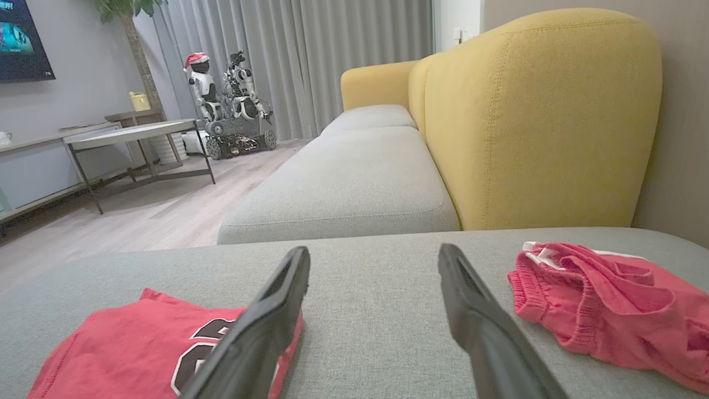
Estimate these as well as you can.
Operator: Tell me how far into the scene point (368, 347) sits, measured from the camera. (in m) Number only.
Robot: 0.28
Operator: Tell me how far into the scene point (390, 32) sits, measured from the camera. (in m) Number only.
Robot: 3.60
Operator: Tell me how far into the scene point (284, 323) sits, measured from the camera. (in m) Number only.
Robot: 0.08
